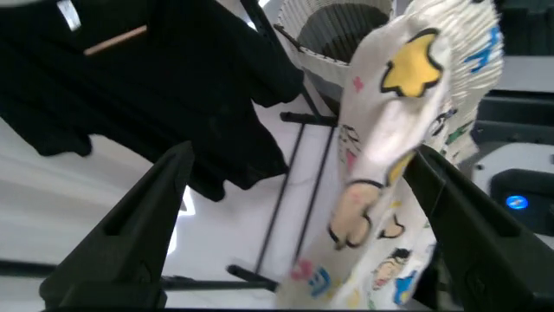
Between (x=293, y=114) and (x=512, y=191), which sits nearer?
(x=512, y=191)

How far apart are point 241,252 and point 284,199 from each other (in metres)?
0.286

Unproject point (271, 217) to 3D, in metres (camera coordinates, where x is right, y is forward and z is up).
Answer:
(-0.020, 1.193, -0.253)

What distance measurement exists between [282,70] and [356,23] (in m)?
0.793

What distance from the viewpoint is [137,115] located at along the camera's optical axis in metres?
0.539

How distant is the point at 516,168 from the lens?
32.5cm

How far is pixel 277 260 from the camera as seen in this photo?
3.629 feet

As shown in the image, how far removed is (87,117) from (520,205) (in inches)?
27.14

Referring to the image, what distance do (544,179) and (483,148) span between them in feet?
0.220

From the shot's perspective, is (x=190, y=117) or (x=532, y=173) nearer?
(x=532, y=173)

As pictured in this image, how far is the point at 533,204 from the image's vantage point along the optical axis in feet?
1.048

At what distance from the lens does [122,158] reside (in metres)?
1.172

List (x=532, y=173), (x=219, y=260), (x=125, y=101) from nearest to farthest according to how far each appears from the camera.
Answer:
1. (x=532, y=173)
2. (x=125, y=101)
3. (x=219, y=260)

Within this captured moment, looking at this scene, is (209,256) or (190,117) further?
(209,256)

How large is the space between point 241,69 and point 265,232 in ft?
2.680

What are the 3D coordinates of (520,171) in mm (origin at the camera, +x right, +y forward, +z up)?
(285, 324, -16)

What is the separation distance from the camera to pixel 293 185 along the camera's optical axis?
1.215m

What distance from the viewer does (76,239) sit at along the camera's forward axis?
0.944 metres

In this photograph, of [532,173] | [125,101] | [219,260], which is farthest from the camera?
[219,260]

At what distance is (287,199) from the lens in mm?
1197

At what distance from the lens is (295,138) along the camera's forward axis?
130.8 cm

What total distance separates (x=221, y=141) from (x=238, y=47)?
24.8 centimetres

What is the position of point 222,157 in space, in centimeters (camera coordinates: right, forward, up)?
(-13.4, 70.0, 0.0)
